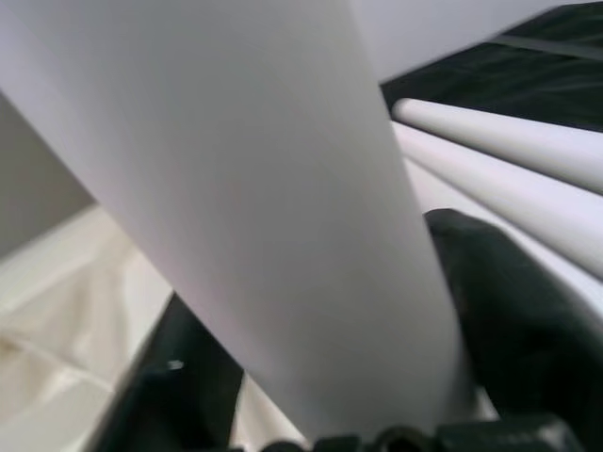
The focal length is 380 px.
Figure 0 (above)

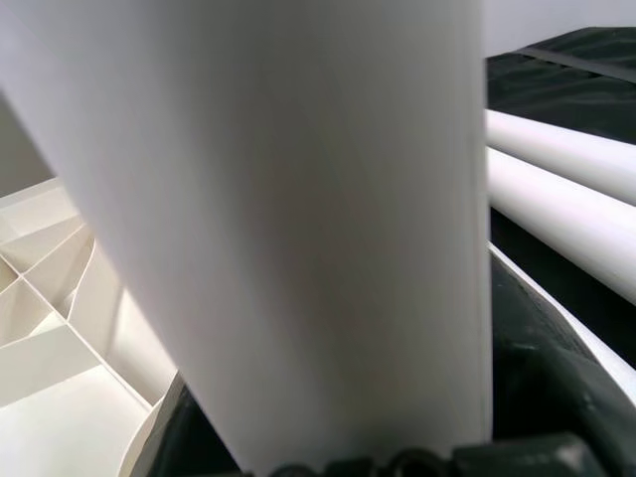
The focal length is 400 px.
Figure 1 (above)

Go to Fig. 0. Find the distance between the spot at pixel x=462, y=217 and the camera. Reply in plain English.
Roughly 8.0 centimeters from the viewpoint.

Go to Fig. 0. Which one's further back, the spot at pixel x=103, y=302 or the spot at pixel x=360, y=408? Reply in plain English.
The spot at pixel x=103, y=302, I'd say.

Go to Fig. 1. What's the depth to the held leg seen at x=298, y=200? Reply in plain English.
About 5.0 centimeters from the camera.

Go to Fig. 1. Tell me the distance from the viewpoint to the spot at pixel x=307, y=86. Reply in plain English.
Somewhere near 4.6 centimeters.

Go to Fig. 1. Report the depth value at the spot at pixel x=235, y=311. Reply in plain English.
It's 5.8 centimeters away.

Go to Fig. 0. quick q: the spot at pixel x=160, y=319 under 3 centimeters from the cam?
No

